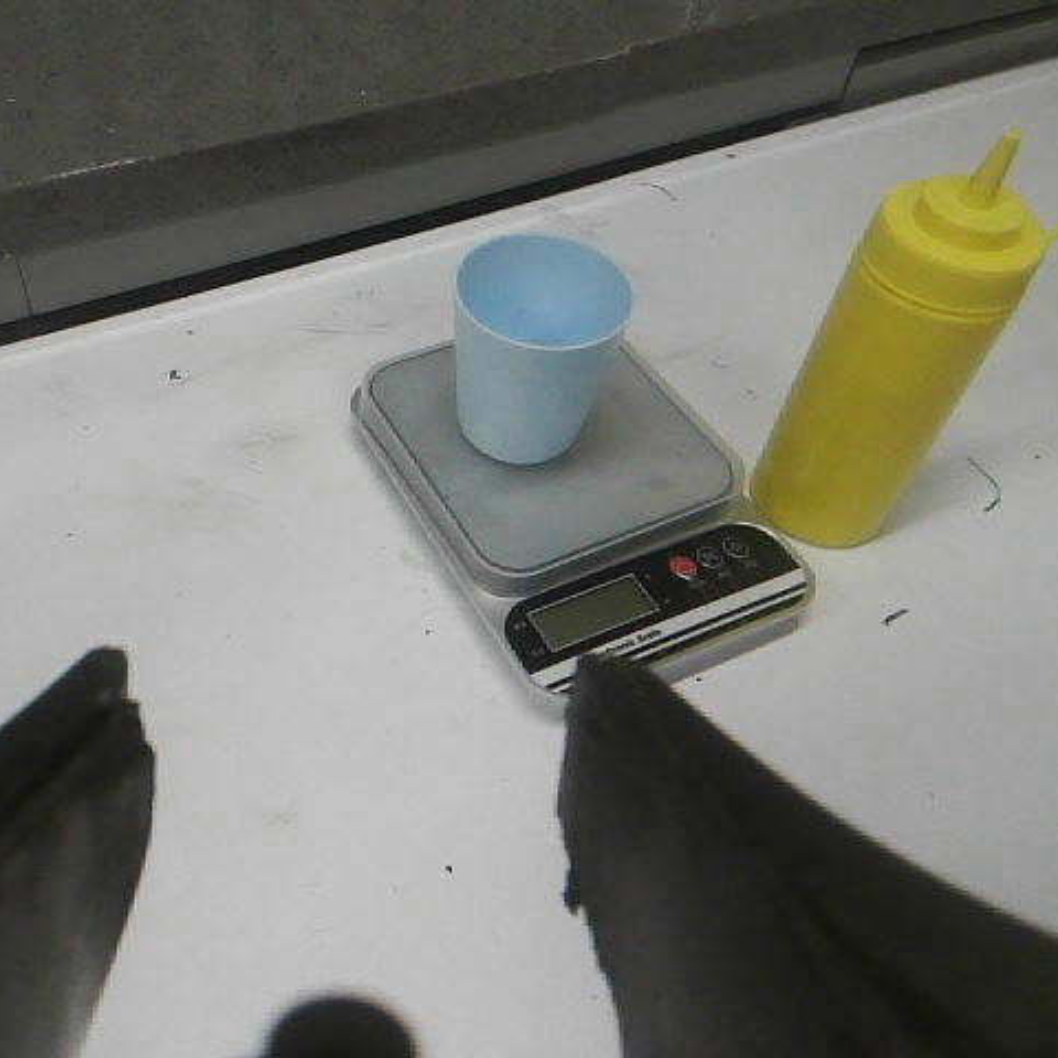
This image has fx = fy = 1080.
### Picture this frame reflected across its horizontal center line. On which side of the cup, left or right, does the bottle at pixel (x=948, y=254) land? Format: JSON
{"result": "right"}

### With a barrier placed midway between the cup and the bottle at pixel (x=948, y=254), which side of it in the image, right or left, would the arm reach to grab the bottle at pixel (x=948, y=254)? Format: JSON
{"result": "right"}

